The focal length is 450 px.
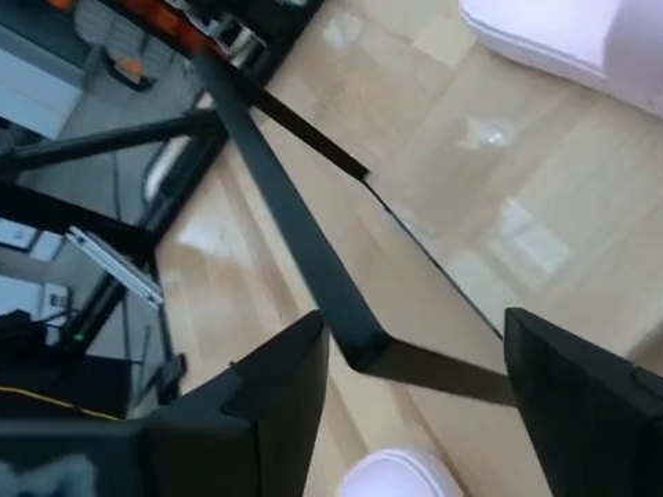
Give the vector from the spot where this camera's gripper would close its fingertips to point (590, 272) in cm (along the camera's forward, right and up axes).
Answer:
(7.4, 9.1, 0.9)

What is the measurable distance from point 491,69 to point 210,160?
45.1 cm

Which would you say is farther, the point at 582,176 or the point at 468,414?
the point at 468,414

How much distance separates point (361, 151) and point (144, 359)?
1.258 ft

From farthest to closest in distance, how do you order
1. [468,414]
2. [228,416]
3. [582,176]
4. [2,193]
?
[2,193] → [468,414] → [582,176] → [228,416]

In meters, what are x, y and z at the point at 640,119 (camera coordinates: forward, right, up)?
(0.187, 0.139, 0.058)

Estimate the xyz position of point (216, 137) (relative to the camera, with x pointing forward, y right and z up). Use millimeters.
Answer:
(617, -153, 149)

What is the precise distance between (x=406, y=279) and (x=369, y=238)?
2.25 inches

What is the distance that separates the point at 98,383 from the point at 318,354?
757 mm

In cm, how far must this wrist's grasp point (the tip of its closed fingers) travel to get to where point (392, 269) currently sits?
22.6

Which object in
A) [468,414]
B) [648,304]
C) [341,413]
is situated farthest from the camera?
[341,413]

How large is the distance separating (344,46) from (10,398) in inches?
26.41

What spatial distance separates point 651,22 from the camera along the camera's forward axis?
0.507 ft

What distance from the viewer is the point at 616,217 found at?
0.181m

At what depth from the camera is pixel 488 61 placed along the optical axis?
268 millimetres

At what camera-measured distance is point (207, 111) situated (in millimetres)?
604

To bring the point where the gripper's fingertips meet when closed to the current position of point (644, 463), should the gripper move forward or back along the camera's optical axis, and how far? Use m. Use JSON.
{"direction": "back", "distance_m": 0.054}

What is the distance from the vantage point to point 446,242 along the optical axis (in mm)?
244

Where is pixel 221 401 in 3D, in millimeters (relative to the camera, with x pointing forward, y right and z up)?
(63, -15, -21)

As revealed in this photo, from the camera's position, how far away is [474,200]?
0.780ft

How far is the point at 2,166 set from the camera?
0.542m

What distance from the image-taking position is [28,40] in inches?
160.74

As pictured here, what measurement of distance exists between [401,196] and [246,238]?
0.261 m

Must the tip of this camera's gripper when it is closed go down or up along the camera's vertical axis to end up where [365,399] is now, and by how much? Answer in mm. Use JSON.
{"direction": "down", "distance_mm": 86}

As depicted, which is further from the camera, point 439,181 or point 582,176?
point 439,181

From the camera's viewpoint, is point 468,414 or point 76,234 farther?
point 76,234

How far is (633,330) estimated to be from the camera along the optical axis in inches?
6.53
